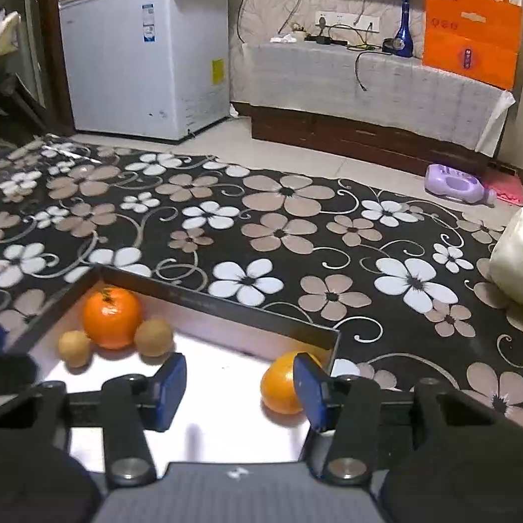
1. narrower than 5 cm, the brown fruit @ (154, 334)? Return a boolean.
True
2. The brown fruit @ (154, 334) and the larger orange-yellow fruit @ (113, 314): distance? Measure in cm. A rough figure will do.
They're about 3 cm apart.
